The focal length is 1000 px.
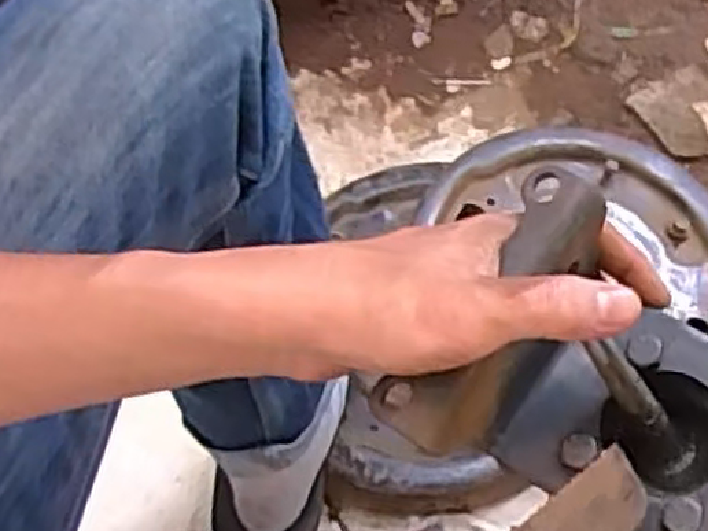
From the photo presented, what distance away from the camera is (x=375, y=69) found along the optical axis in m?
1.031

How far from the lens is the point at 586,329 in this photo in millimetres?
310

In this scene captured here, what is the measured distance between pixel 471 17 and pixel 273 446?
549 millimetres

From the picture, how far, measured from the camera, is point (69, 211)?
16.97 inches

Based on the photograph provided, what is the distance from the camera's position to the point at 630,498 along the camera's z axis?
336mm

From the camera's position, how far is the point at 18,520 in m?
0.455

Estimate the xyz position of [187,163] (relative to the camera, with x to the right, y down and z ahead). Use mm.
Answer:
(-70, -45, 458)

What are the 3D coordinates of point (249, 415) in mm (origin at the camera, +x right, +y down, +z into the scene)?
(-63, 95, 659)

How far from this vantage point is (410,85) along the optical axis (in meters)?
1.018

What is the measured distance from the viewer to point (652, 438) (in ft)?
1.192

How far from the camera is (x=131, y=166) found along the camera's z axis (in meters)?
0.440

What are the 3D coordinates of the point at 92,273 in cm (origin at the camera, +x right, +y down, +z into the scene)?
(-8.2, 0.3, 34.7)

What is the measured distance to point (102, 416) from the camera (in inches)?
18.85
